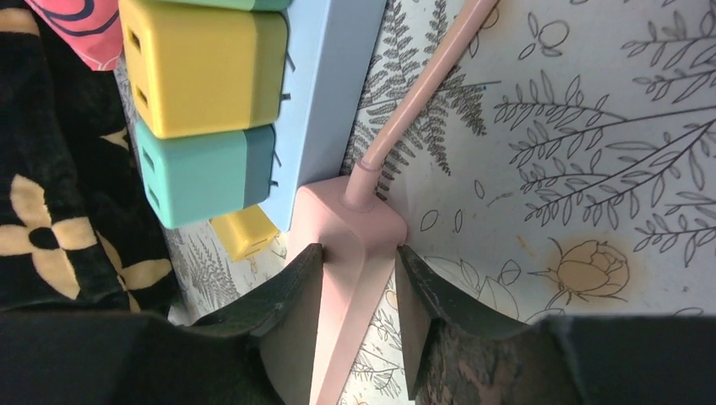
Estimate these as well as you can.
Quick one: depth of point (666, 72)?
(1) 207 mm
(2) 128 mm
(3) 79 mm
3
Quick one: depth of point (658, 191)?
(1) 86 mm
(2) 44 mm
1
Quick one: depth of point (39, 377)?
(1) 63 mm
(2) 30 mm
2
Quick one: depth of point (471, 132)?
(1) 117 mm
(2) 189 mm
1
